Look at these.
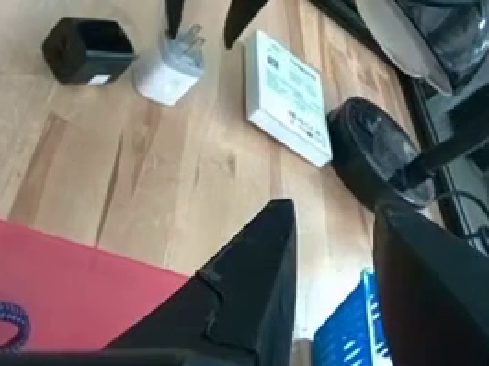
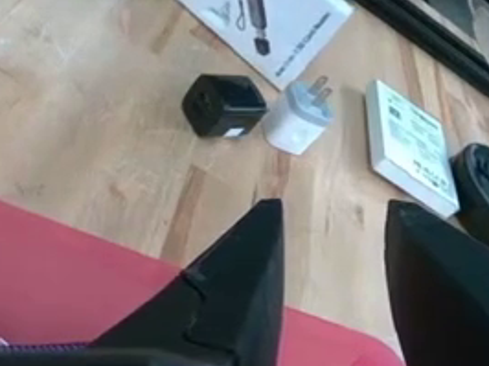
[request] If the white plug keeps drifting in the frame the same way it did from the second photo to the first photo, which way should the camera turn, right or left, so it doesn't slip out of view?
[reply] left
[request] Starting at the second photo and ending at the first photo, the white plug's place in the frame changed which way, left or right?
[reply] left
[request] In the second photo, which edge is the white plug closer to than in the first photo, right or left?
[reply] right
